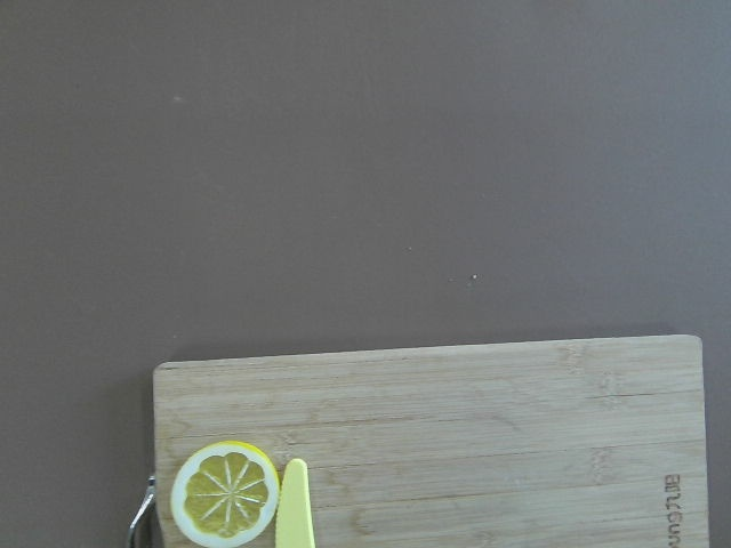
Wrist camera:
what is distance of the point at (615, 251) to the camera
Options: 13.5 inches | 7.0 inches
13.5 inches

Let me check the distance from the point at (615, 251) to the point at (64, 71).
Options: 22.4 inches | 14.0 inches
14.0 inches

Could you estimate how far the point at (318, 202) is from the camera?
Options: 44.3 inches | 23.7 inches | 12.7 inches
12.7 inches

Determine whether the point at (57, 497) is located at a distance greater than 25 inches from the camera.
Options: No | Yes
No

